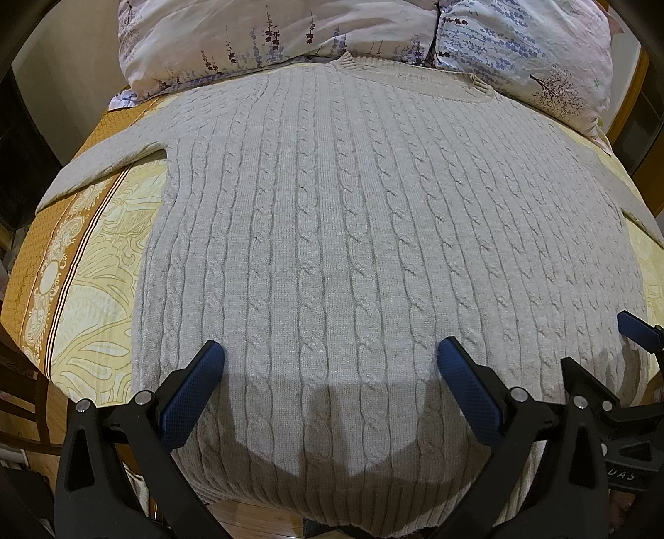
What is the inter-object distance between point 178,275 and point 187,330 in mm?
32

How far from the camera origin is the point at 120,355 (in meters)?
0.105

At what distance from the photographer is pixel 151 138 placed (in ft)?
0.659

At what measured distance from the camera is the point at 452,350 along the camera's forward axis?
94 mm

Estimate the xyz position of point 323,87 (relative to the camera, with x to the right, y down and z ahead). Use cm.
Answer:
(-0.8, -19.8, 22.7)

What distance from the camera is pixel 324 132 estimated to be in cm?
18.1

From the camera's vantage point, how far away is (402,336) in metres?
0.111

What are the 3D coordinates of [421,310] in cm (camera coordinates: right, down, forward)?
(4.3, 2.0, 11.6)

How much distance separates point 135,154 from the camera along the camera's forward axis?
0.178 metres

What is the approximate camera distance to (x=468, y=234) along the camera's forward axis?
0.136 metres

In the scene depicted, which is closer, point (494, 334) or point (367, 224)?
point (494, 334)

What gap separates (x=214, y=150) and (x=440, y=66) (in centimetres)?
33.4

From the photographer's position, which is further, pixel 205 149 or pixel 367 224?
pixel 205 149

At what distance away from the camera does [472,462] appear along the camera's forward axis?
81mm

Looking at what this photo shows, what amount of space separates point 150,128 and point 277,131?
7.39 inches

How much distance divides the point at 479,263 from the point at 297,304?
10.1cm

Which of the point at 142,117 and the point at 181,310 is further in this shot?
the point at 142,117
